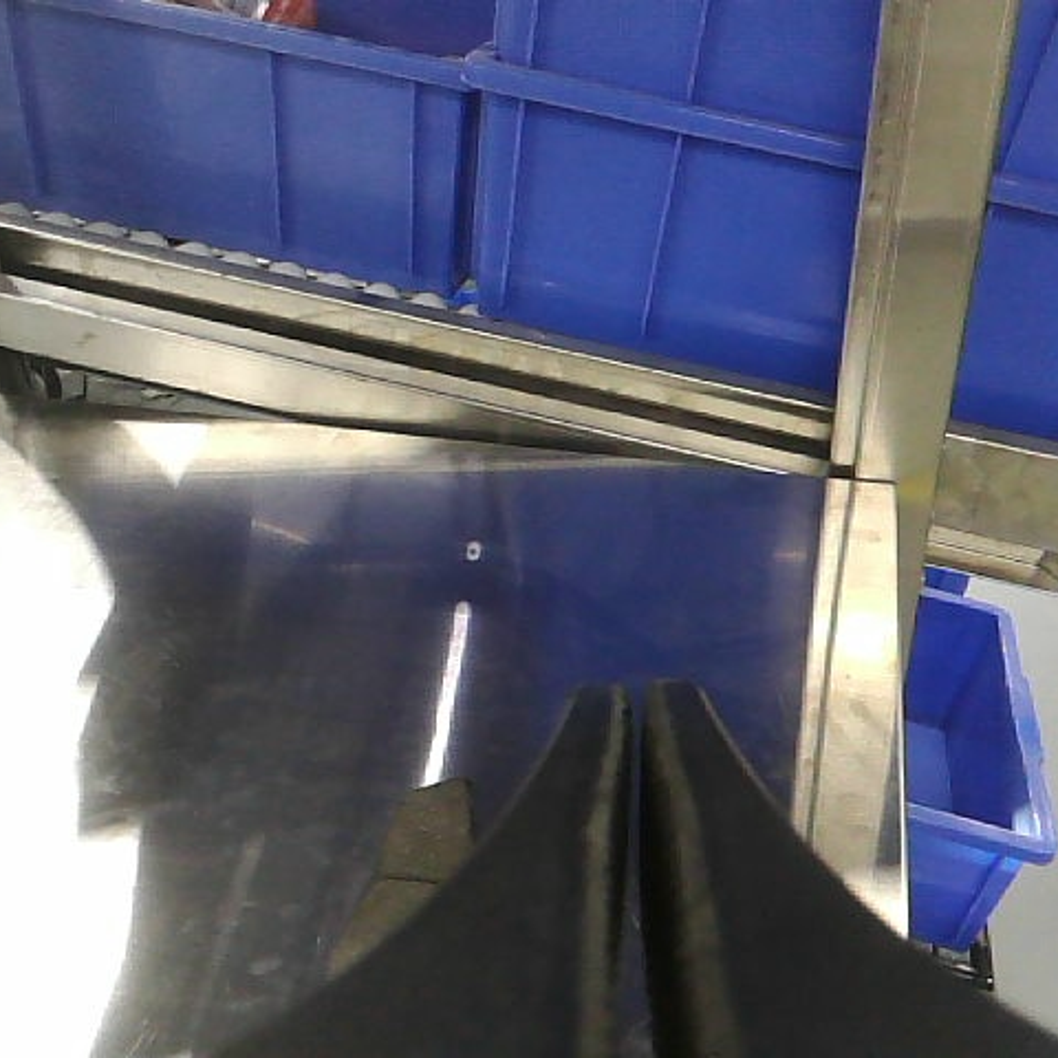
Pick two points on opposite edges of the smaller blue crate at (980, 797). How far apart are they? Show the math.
True span ≈ 37.0 cm
Endpoints: (976, 603), (984, 925)
Apparent span = √((984 - 976)² + (925 - 603)²) = 322 px
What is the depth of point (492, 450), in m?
0.684
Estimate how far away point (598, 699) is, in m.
0.116
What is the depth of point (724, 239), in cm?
69.5
